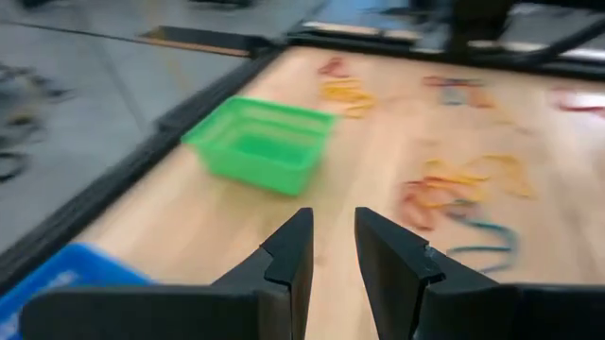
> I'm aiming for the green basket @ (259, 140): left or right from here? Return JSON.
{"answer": "left"}
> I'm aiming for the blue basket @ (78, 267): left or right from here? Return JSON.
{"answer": "left"}
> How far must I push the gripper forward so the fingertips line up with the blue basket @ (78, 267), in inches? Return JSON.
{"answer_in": 4.4}
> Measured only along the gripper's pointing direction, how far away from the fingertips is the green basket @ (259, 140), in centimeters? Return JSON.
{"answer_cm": 33.0}
